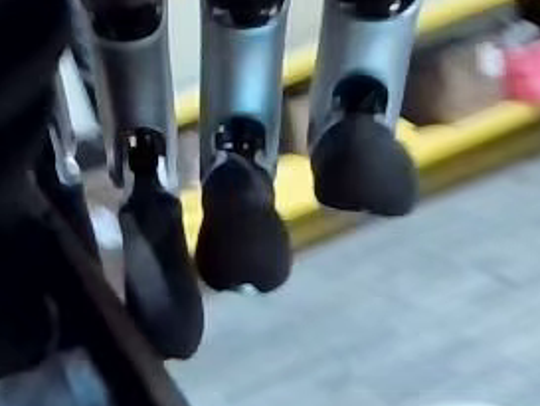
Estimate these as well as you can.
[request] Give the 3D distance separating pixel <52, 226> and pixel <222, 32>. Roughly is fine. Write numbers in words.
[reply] Sixty-three millimetres.
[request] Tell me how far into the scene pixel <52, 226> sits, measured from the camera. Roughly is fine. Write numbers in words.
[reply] Ninety-nine millimetres.
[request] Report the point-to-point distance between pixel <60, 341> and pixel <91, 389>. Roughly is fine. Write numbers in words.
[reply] Eighteen millimetres.
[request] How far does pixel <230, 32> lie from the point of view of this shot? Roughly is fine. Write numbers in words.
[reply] One hundred thirty-nine millimetres.
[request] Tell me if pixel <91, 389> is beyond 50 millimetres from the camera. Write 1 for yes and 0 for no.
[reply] 1
